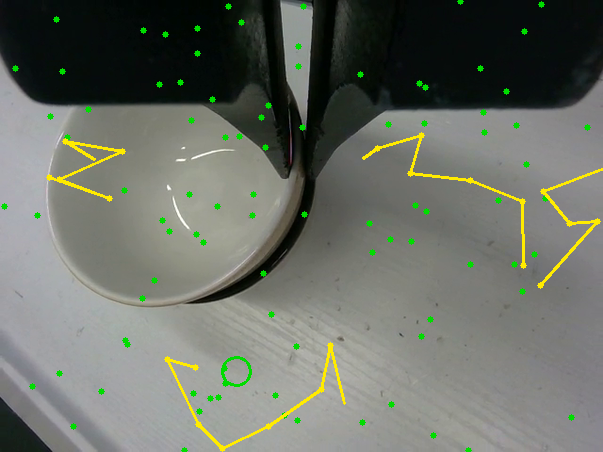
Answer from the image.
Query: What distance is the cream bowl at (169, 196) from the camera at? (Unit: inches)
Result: 7.4 inches.
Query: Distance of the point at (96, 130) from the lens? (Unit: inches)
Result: 6.8 inches.
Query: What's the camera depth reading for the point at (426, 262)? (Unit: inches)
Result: 7.6 inches.
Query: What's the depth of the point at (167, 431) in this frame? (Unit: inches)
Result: 8.1 inches.
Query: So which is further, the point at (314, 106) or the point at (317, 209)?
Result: The point at (317, 209).
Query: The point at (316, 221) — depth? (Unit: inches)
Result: 8.4 inches.
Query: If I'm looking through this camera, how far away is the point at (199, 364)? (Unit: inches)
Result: 8.3 inches.
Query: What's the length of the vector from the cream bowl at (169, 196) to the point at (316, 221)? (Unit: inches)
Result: 3.2 inches.
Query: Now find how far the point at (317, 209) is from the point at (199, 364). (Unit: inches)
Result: 4.4 inches.
